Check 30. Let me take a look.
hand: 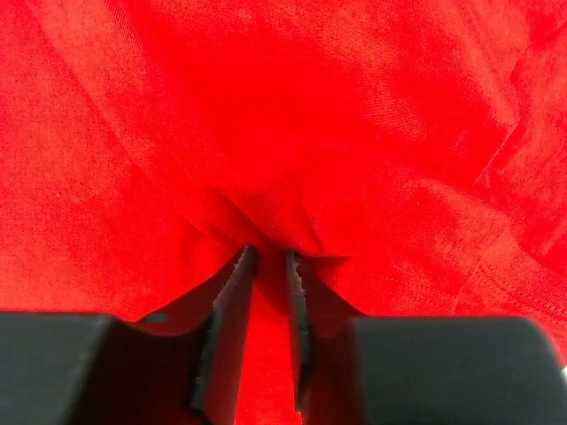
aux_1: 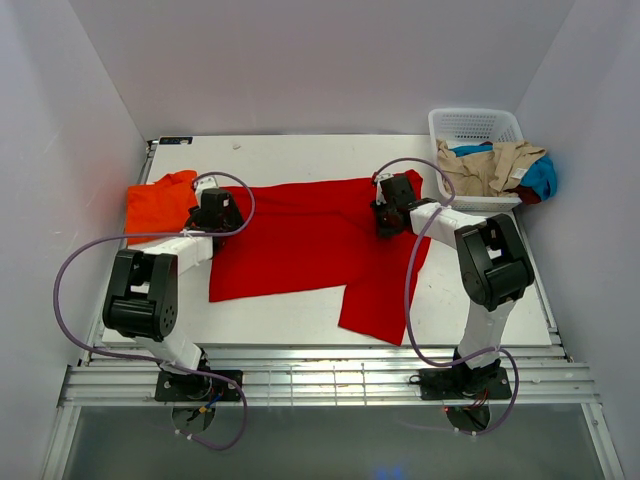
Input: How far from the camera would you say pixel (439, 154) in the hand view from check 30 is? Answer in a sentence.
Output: I'd estimate 0.135 m.
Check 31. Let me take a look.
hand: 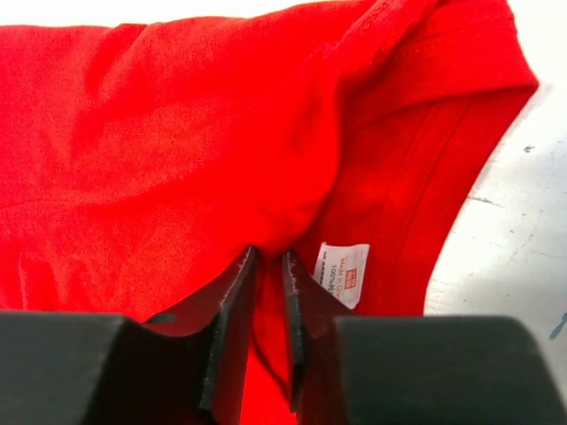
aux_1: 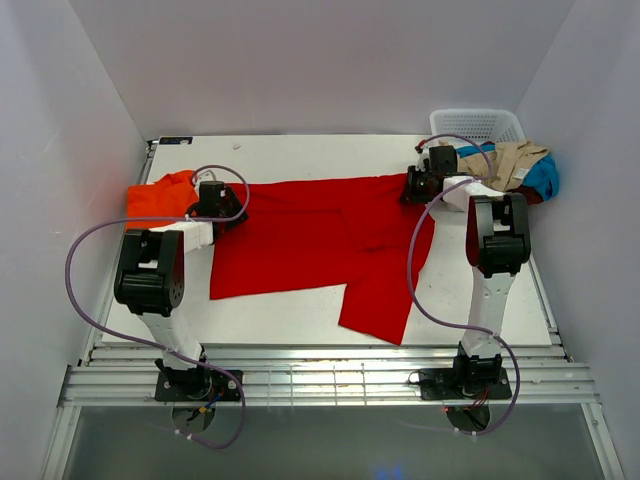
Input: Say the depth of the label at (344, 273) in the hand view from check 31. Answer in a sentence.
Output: I'd estimate 0.134 m.
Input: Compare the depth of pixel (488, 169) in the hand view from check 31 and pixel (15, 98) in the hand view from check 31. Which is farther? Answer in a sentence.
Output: That would be pixel (15, 98) in the hand view from check 31.
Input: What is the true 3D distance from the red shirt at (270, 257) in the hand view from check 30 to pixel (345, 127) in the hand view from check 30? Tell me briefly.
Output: About 0.062 m.
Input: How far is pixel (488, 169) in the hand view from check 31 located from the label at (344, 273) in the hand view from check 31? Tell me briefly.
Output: ~0.063 m
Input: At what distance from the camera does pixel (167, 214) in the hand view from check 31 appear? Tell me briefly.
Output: 0.160 m, roughly.
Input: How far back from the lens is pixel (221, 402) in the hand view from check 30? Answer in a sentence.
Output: The depth is 0.092 m.
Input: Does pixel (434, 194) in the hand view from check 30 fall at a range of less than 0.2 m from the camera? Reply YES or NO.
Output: YES
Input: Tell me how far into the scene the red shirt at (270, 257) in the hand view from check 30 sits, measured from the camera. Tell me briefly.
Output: About 0.151 m.
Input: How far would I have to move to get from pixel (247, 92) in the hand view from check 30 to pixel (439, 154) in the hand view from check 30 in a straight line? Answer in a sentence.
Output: The distance is about 0.079 m.
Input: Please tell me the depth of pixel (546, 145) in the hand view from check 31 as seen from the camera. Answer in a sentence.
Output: It's roughly 0.113 m from the lens.
